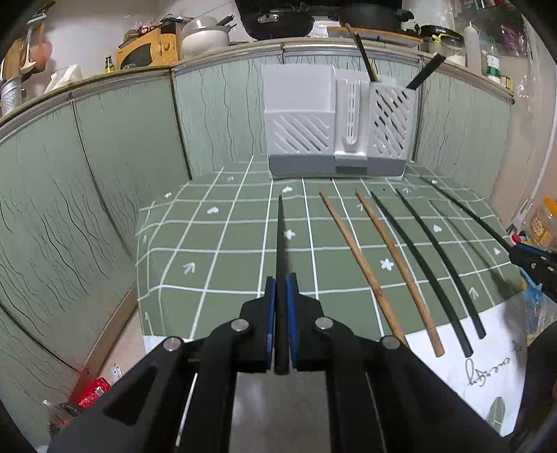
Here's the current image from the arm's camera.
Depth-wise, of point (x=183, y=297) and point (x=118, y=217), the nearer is point (x=183, y=297).
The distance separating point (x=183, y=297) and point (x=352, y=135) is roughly 31.1 centimeters.
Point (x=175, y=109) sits 71.6 centimeters from the camera.
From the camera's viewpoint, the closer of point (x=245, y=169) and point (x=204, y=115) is point (x=245, y=169).
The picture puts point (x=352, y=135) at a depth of 29.8 centimeters.
